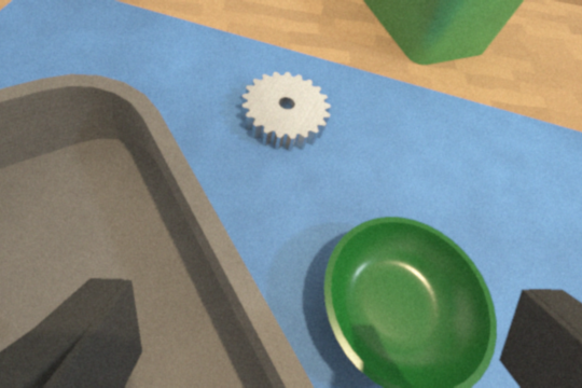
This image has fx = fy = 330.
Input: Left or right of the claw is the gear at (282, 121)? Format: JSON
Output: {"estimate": "left"}
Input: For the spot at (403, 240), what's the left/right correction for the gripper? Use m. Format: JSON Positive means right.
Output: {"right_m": 0.051}
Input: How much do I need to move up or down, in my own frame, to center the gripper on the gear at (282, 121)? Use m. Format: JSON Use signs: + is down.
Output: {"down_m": -0.035}
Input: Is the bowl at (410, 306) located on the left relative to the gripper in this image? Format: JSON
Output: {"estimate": false}
